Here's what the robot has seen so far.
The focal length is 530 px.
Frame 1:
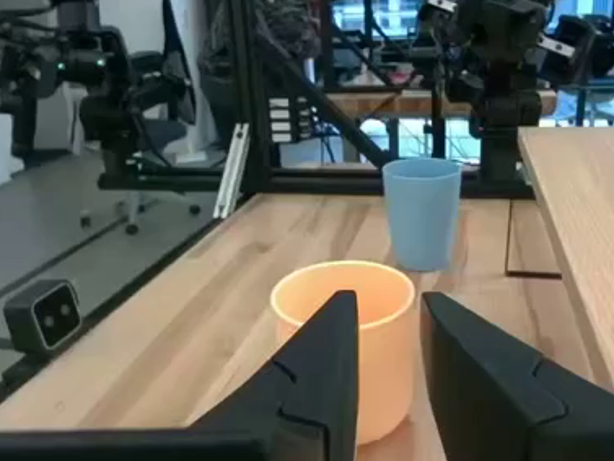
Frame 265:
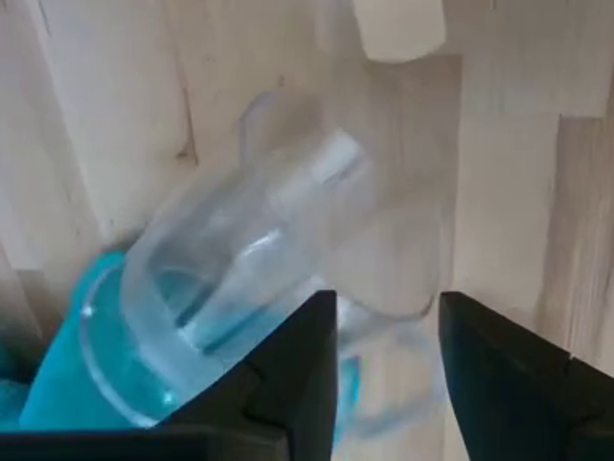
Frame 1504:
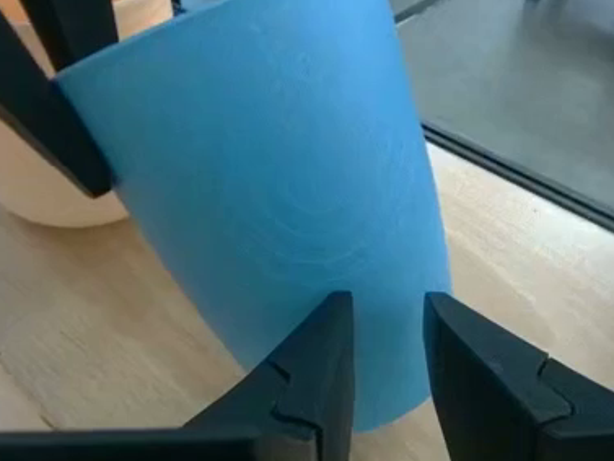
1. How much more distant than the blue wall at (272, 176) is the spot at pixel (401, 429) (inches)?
About 2.6 in.
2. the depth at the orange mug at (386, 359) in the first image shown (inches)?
About 11.7 in.
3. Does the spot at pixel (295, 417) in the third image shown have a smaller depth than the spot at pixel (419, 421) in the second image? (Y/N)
Y.
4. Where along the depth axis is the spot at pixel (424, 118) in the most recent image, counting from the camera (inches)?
About 76.9 in.
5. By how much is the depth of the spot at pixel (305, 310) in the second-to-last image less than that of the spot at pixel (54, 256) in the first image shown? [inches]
108.8 in.
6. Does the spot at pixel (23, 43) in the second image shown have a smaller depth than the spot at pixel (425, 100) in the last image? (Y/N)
Y.
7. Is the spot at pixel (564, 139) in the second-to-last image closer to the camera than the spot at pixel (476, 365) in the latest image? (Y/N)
N.
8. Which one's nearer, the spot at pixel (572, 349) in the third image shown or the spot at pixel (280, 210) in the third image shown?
The spot at pixel (280, 210) in the third image shown.
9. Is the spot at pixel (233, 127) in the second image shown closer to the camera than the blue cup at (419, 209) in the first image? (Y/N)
Y.
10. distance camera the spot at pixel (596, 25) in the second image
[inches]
About 5.6 in.
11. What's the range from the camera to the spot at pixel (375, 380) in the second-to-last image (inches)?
About 8.8 in.
